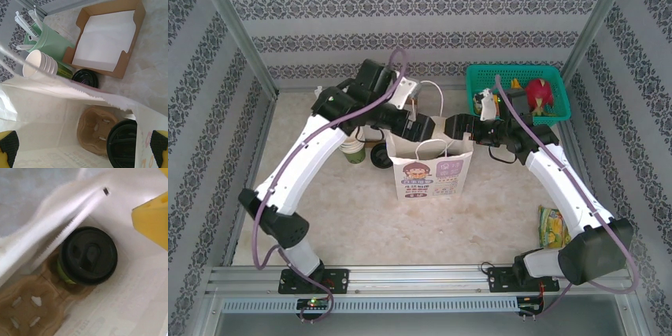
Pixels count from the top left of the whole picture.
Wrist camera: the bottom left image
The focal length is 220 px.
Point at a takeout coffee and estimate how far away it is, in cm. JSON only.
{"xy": [88, 255], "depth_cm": 31.0}
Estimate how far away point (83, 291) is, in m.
0.377
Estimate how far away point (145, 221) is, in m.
0.140
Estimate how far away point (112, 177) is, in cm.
22.7
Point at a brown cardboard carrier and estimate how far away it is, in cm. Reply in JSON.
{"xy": [27, 315], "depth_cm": 37.5}
